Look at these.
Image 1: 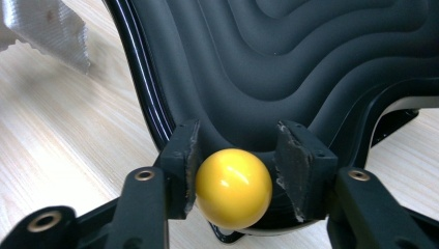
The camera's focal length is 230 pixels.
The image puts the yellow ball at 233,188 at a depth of 82 millimeters.
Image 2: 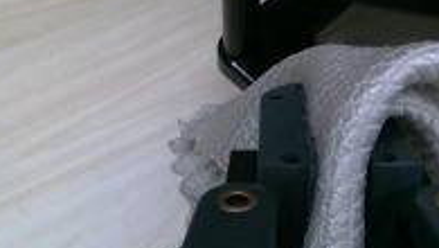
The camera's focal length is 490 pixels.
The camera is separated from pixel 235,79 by 243 millimeters.
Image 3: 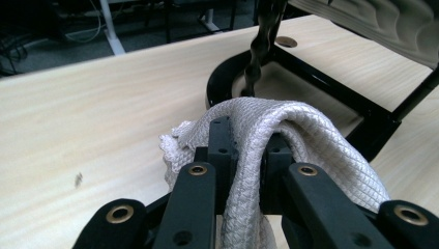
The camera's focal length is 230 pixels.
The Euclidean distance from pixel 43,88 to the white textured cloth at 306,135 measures 377 millimeters.
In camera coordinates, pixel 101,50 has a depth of 1453 millimeters.
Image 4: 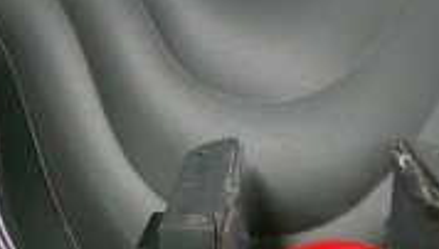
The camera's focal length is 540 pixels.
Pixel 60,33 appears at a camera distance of 176 millimeters.
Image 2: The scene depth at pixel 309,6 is 253 millimeters.
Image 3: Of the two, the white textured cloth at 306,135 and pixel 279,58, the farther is pixel 279,58.
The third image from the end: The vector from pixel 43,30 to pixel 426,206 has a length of 238 millimeters.
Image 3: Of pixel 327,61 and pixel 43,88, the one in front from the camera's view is pixel 43,88.
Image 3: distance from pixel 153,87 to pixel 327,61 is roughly 346 millimeters
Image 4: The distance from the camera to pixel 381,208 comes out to 132 millimeters.
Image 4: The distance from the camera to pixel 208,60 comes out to 169 millimeters.
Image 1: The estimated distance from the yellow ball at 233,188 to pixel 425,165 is 262 millimeters.
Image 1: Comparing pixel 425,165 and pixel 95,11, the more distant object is pixel 95,11.
